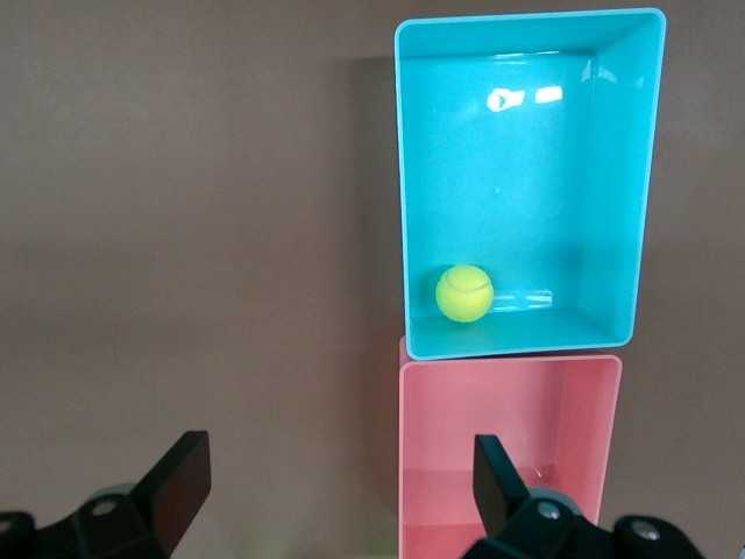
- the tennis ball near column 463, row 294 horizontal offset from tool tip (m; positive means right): 0.112
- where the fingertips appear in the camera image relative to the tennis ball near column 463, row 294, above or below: below
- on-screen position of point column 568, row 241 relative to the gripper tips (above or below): above
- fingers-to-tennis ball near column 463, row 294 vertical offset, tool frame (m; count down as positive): -0.006
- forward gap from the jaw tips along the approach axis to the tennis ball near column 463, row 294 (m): 0.339
